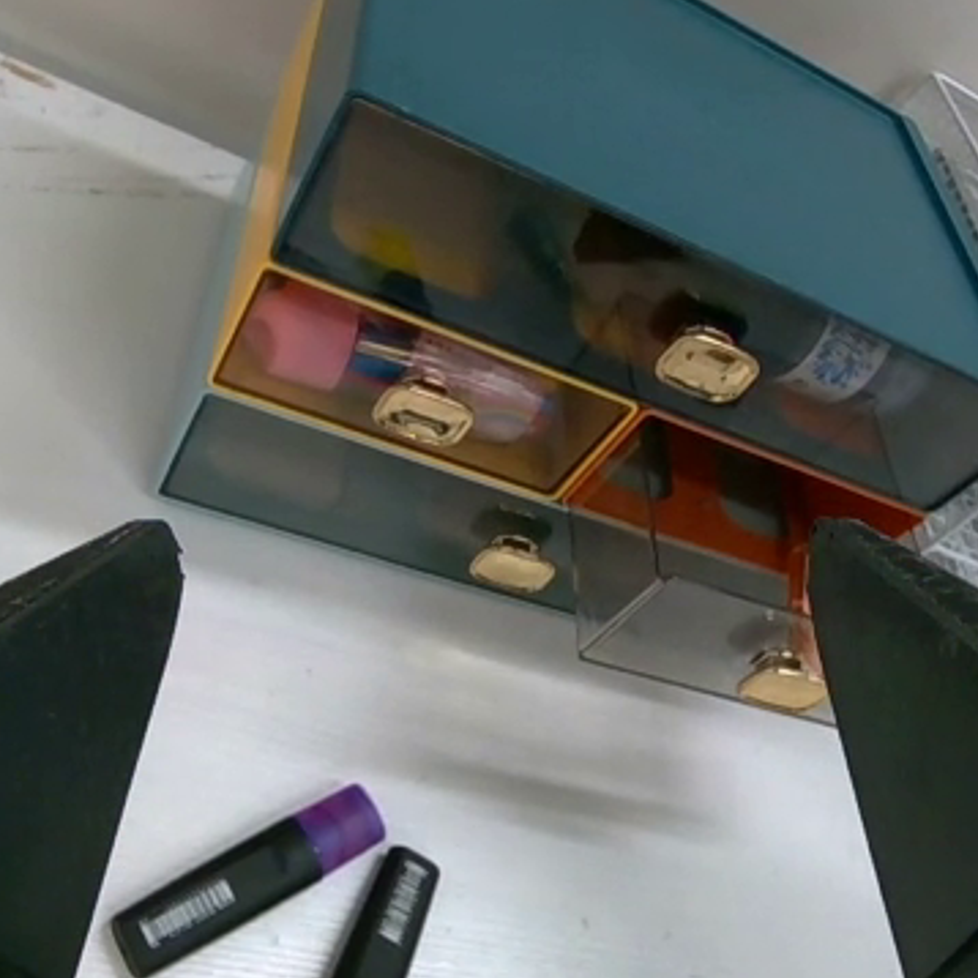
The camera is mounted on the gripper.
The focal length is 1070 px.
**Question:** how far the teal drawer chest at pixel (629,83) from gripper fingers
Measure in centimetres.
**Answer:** 34.3 cm.

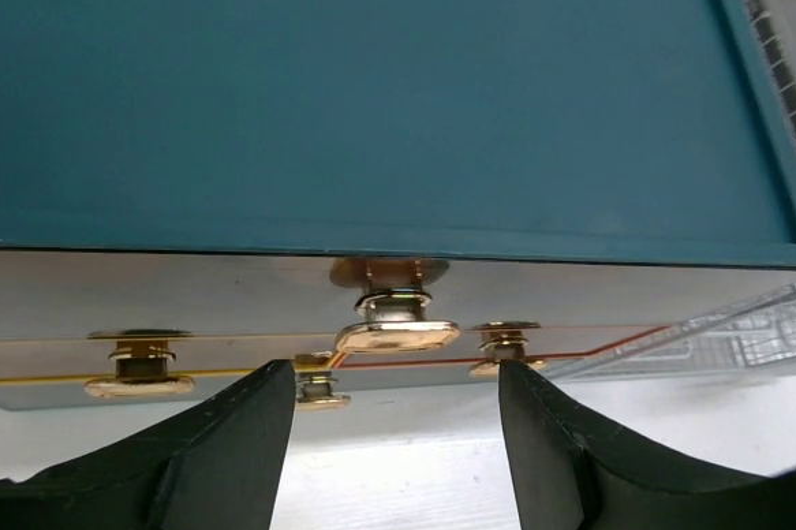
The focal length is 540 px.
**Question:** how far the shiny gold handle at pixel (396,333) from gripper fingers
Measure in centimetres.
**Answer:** 1.8 cm.

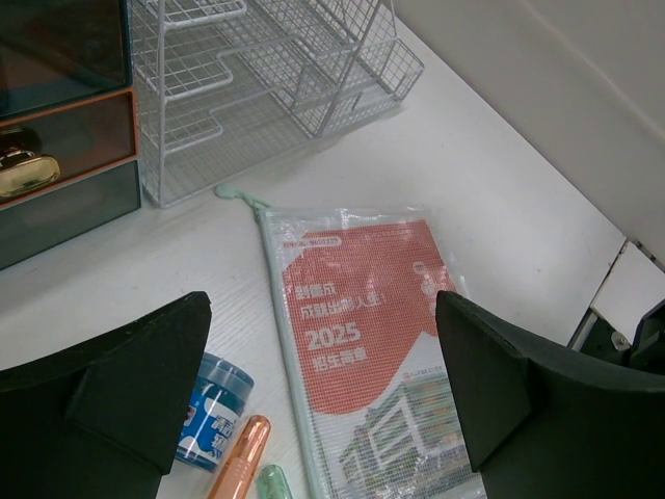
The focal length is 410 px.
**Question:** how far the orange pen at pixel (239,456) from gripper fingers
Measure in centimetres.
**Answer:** 23.9 cm.

